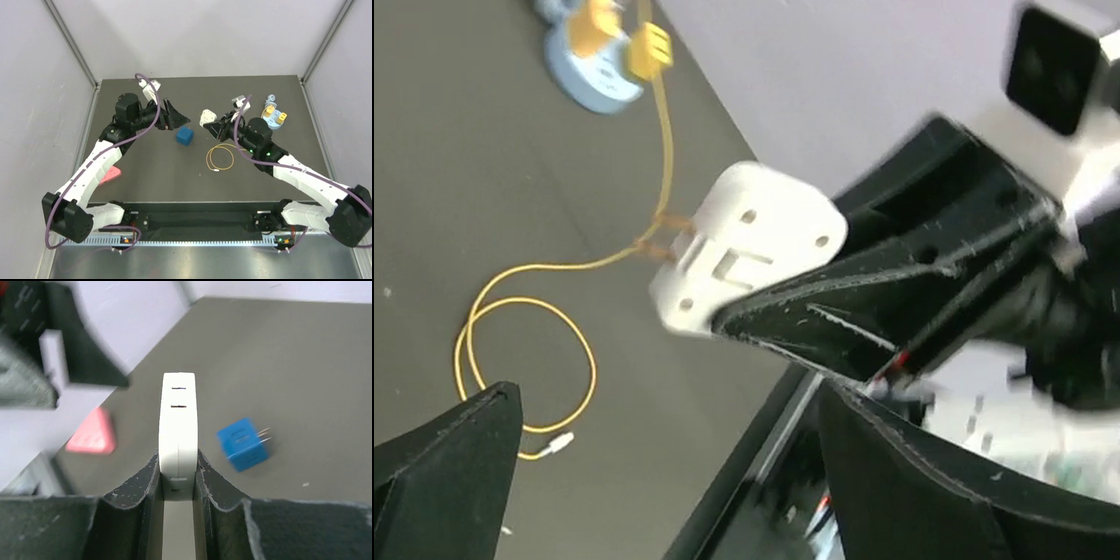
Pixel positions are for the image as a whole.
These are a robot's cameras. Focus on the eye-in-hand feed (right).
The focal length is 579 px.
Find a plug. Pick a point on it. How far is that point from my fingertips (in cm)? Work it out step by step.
Where the fingertips would meet: pixel (667, 394), depth ≈ 14.9 cm
Plug: pixel (650, 49), depth ≈ 56.5 cm
Ahead = object depth - fingertip depth = 56.5 - 14.9 = 41.6 cm
Right of the fingertips ≈ -1.3 cm
Down from the fingertips ≈ -28.6 cm
Distance = sqrt(ahead^2 + right^2 + down^2) = sqrt(41.6^2 + (-1.3)^2 + (-28.6)^2) = 50.5 cm
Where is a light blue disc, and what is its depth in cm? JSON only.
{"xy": [580, 80], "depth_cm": 55.7}
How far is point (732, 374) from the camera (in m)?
0.611
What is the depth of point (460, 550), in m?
0.106
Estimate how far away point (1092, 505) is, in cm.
7.3
